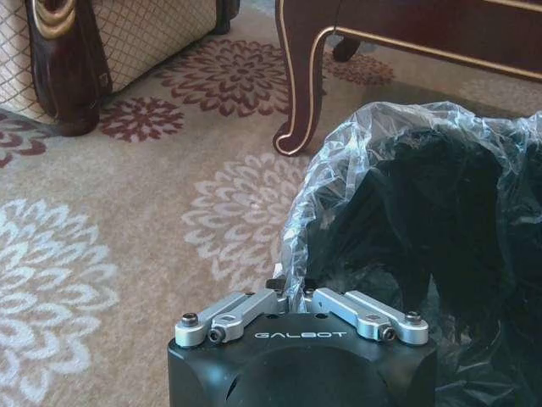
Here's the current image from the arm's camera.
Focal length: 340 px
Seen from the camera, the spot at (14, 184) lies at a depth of 26.7 in.
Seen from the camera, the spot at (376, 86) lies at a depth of 45.4 in.
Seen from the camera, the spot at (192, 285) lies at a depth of 23.0 in.
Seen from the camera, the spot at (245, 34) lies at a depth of 53.1 in.
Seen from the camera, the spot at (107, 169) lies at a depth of 29.8 in.
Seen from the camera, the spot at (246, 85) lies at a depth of 43.6 in.
